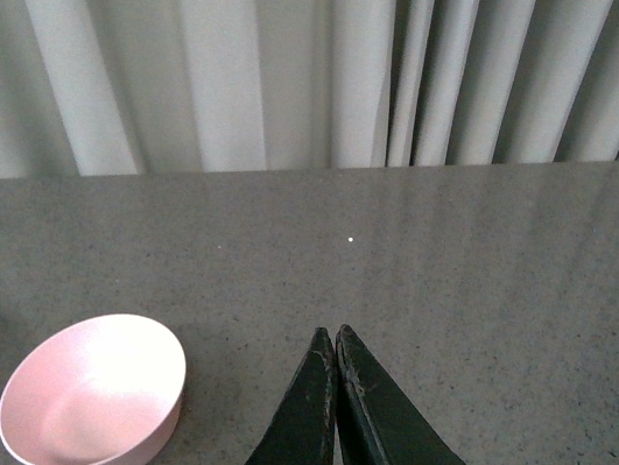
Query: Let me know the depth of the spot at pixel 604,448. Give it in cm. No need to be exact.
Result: 32 centimetres.
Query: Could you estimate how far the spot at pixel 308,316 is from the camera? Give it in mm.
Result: 424 millimetres.
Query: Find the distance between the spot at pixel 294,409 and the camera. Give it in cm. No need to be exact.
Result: 7 centimetres.
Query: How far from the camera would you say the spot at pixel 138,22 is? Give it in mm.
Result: 548 millimetres.
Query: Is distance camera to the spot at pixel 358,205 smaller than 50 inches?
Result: Yep.
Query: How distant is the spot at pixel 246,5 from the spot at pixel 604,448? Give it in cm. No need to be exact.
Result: 53 centimetres.
